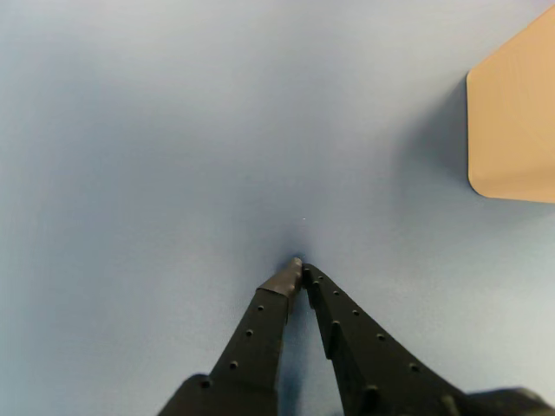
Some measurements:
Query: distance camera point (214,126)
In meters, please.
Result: 0.157 m
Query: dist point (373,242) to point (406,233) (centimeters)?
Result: 2.2 cm
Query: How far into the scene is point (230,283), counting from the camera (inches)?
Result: 5.7 in
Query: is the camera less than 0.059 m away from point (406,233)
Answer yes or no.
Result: no
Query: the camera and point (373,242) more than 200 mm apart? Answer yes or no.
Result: no
